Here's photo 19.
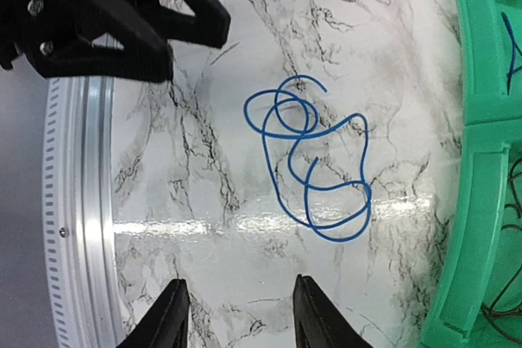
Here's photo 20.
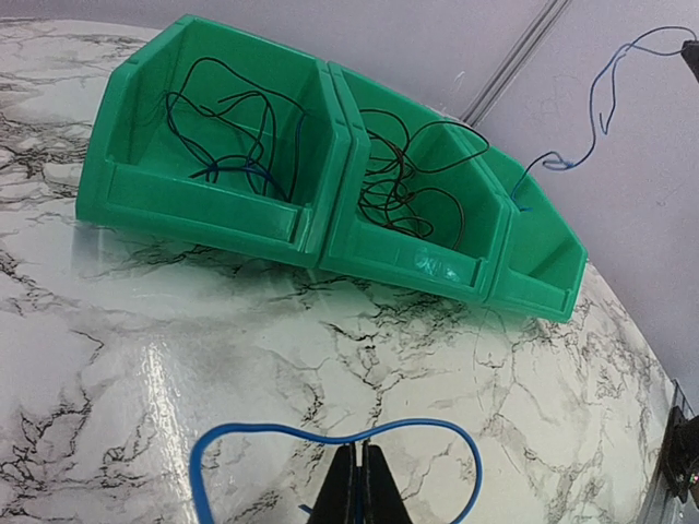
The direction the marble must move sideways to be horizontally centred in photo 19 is left.
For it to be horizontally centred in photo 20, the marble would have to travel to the right.
